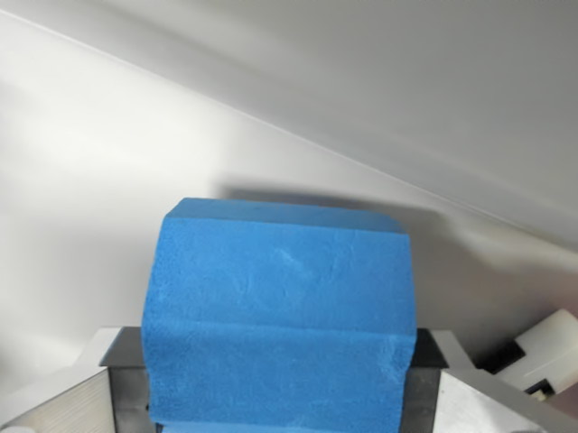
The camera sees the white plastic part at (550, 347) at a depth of 0.125 meters.
